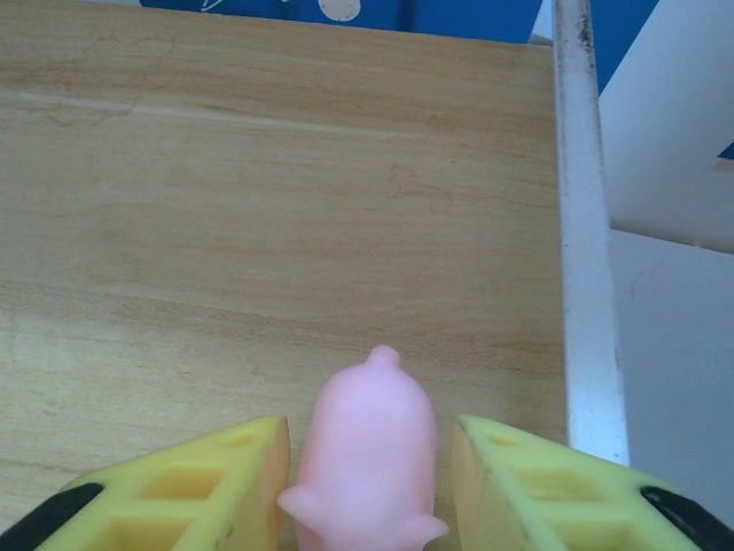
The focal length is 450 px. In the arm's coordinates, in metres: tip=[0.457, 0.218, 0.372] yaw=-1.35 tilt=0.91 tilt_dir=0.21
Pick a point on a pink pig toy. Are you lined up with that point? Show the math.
Pink pig toy: at (360, 496)
Going straight down, the gripper lands at: (371, 436)
Offset right in the picture ≈ -0.002 m
Offset up in the picture ≈ -0.011 m
Picture right, in the arm's axes = (cos(yaw), sin(yaw)) = (cos(-1.35), sin(-1.35)) = (0.219, -0.976)
Picture up, in the arm's axes = (-sin(yaw), cos(yaw)) = (0.976, 0.219)
Move = offset right * picture right + offset up * picture up = -0.002 * (0.219, -0.976) + (-0.011) * (0.976, 0.219) = (-0.011, 0.000) m
New position = tip + move = (0.457, 0.218) + (-0.011, 0.000) = (0.446, 0.218) m
Length of the move = sqrt((-0.011)^2 + 0.000^2) = 0.011 m
Lined up (within 0.02 m)? 0.011 < 0.02, so yes
